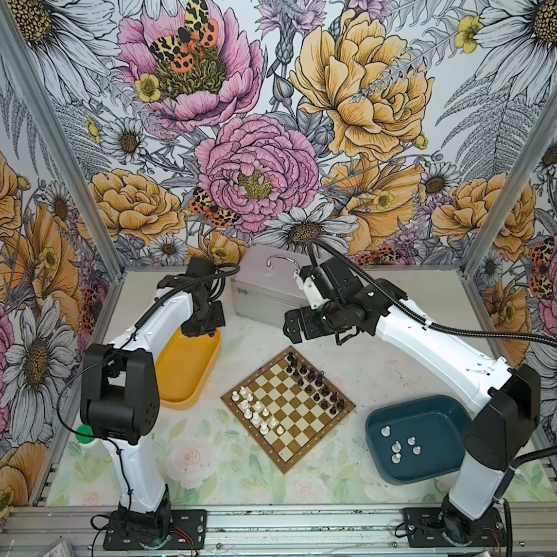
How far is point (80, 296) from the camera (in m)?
1.07
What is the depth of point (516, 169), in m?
1.00
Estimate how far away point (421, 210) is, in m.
1.12
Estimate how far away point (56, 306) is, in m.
0.95
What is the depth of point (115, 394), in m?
0.52
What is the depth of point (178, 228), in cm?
116.8
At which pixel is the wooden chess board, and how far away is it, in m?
(281, 407), 0.913 m
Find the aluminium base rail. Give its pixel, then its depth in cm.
(359, 528), 76.9 cm
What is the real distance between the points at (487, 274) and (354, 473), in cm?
78.5
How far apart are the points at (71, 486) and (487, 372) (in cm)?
85.9
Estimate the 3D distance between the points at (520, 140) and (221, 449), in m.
1.09
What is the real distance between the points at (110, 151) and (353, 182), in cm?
66.4
